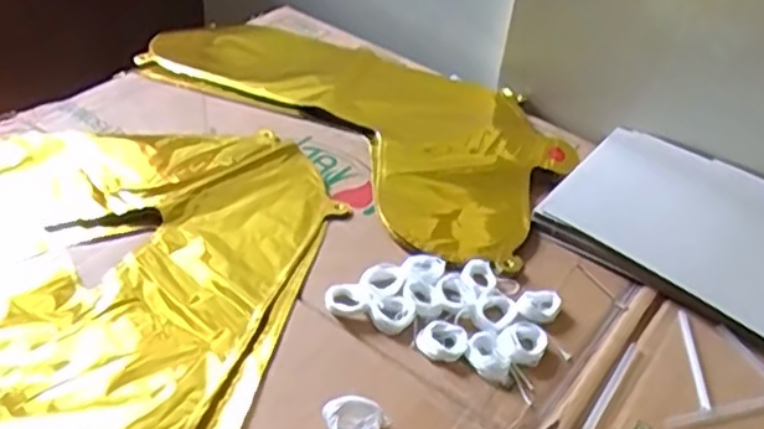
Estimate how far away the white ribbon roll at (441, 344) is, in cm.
47.1
